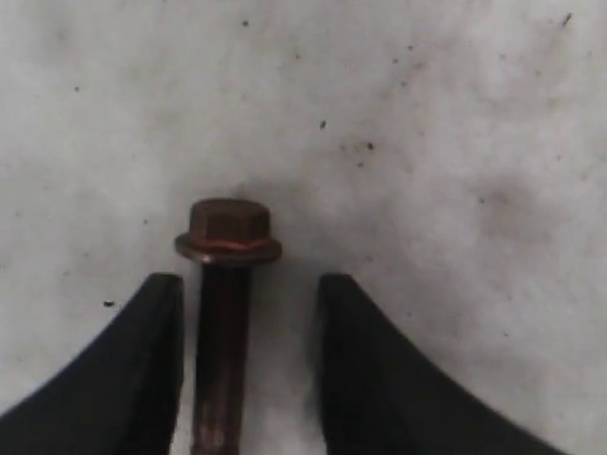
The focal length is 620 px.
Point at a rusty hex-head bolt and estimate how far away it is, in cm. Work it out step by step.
Position in the image: (223, 320)
Endpoints: (225, 199), (240, 429)
Span in pixels = sqrt((240 - 225)**2 + (429 - 199)**2) = 230 px
Physical span ~ 4.3 cm
Depth = focal length * physical span / span in pixels = 620 * 4.3 / 230 = 11.6 cm
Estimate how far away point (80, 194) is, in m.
0.13
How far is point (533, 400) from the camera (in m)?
0.12
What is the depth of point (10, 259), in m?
0.13
